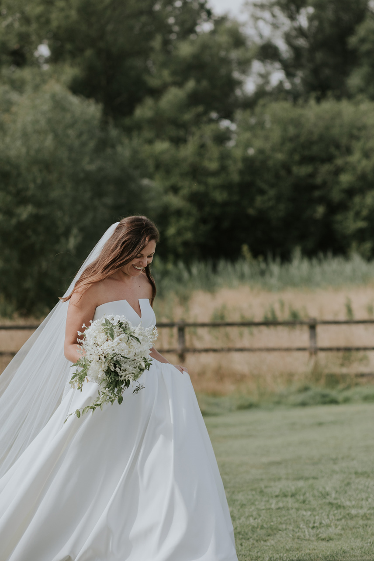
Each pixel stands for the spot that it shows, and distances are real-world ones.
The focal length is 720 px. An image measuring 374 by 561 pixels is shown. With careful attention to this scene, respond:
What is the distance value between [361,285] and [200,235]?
52.2 feet

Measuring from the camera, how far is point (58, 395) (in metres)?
4.19

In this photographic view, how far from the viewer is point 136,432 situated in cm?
385

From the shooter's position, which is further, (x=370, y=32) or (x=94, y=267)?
(x=370, y=32)

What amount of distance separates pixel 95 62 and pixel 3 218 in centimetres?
1411

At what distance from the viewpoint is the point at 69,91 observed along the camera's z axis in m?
27.1

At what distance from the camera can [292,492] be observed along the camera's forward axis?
6303 mm

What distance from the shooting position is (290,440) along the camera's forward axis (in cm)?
888

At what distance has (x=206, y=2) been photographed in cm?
3924

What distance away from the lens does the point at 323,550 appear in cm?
458

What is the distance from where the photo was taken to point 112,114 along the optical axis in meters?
34.5

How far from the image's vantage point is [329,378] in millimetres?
12406

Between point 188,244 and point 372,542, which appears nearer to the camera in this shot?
point 372,542

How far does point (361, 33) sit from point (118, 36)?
12155mm

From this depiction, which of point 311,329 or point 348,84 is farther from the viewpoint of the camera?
point 348,84

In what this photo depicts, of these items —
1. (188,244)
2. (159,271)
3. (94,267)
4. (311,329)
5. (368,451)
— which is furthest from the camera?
(188,244)

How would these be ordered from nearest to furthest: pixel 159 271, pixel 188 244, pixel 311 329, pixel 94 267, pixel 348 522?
pixel 94 267
pixel 348 522
pixel 311 329
pixel 159 271
pixel 188 244

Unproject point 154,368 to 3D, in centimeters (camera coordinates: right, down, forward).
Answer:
(-18, 49, 404)

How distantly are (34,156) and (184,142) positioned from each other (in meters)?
14.2

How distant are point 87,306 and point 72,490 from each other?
3.24 feet

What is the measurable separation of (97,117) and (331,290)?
10.5m

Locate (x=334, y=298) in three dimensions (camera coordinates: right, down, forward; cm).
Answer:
(329, 41, 1604)

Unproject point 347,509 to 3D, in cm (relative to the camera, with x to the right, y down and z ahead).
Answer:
(125, 178, 564)
